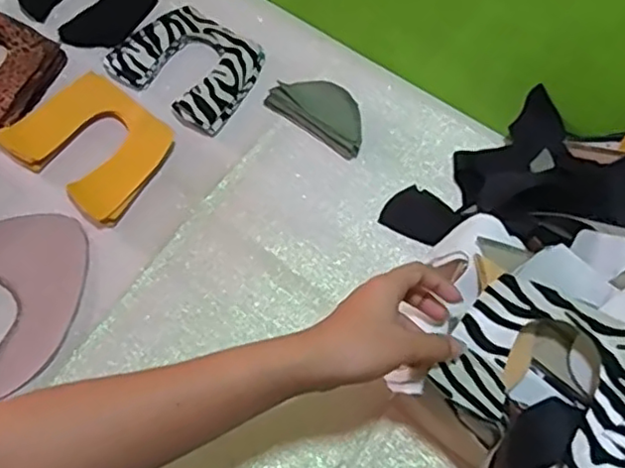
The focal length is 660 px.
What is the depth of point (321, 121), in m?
0.71
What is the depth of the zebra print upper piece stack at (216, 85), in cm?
74.2
